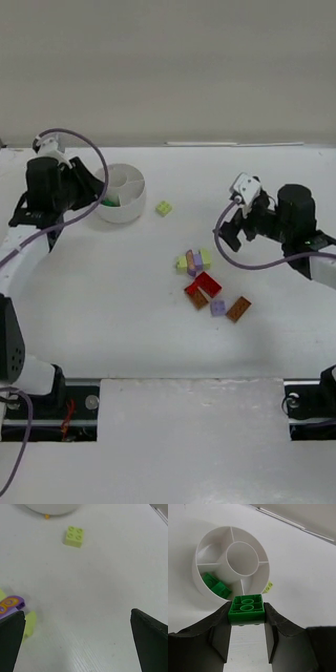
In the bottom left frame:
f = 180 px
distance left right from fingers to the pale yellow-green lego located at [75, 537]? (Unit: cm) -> I'd say 1.1 cm to the left.
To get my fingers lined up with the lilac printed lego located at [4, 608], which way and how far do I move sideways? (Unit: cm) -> Roughly 10.6 cm to the left.
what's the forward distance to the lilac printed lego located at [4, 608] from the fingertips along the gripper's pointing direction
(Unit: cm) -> That'd be 6.5 cm.
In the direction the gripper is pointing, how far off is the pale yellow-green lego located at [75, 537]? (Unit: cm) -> 21.7 cm forward.
